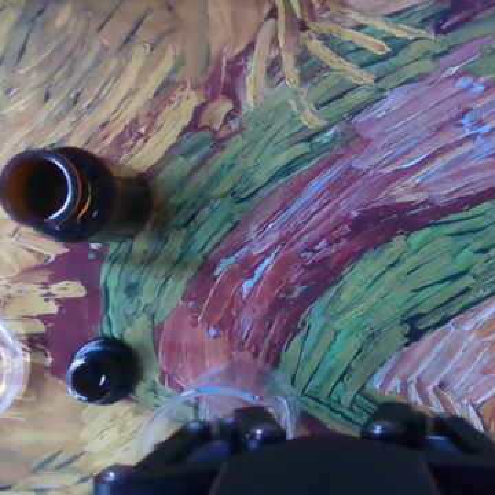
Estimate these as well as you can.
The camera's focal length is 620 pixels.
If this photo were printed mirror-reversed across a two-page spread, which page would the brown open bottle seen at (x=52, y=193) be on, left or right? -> right
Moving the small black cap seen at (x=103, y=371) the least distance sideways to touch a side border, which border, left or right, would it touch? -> left
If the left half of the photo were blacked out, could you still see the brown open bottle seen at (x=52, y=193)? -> no
